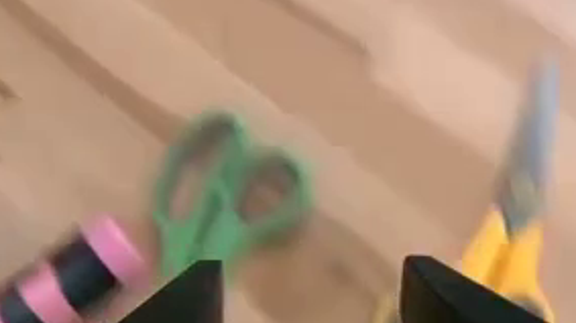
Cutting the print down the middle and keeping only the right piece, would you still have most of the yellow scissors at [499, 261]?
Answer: yes
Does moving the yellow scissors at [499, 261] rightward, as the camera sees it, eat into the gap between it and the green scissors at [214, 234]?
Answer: no
